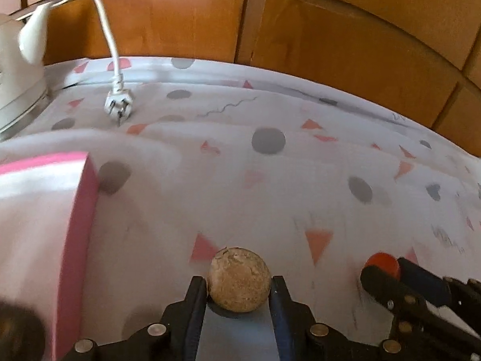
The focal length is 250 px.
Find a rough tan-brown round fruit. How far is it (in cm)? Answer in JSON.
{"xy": [239, 279], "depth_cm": 10.9}
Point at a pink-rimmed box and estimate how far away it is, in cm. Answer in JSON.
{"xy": [79, 219], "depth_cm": 12.3}
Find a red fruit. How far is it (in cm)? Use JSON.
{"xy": [382, 261], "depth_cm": 14.4}
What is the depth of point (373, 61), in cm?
27.3
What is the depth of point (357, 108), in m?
0.319
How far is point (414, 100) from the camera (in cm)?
30.7
